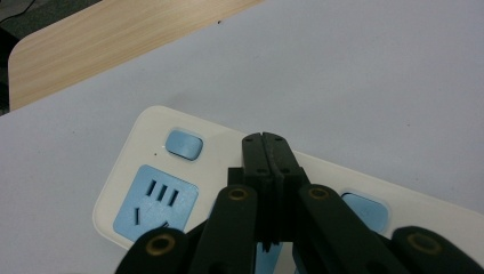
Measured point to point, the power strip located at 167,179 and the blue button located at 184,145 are 1.8 centimeters apart.
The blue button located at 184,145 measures 1.1 centimeters across.
